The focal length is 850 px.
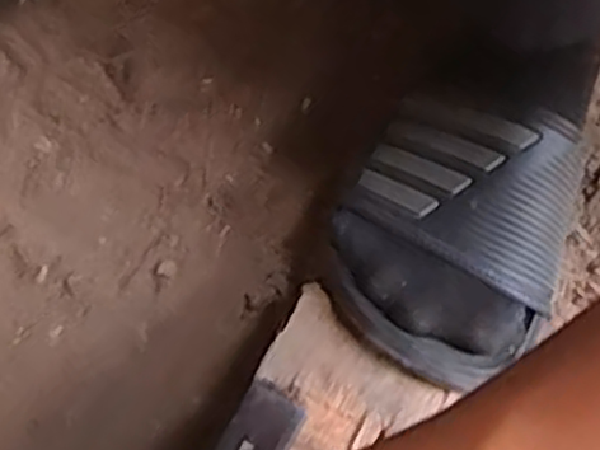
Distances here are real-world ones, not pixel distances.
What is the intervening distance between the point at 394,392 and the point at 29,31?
12.81 inches

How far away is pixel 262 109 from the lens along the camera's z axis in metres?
0.472

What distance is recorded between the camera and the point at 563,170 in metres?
0.383

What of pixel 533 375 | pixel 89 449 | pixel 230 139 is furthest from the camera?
pixel 230 139

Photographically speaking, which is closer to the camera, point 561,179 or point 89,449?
point 561,179

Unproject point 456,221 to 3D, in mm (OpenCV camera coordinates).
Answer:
(67, -2, 374)

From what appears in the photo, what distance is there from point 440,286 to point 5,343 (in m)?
0.230

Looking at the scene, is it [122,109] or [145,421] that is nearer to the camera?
[145,421]

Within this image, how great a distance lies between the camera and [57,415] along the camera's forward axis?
433 mm

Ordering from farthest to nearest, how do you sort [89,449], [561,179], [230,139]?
1. [230,139]
2. [89,449]
3. [561,179]

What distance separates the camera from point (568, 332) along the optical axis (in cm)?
20.6

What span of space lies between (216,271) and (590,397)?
283mm

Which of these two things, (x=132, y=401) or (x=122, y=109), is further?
(x=122, y=109)

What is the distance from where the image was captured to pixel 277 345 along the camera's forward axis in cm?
37.4

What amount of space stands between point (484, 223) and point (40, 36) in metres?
0.309

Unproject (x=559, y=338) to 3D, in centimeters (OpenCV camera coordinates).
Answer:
(6.1, 2.6, 20.9)

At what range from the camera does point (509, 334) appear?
0.369m

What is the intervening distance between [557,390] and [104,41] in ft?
1.292

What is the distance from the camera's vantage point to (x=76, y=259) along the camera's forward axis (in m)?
0.463

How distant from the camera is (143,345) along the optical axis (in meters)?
0.443

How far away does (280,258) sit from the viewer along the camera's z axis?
1.465 feet

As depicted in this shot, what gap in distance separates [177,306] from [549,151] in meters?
0.201

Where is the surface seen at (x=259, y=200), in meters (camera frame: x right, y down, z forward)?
(-0.022, -0.014, 0.459)
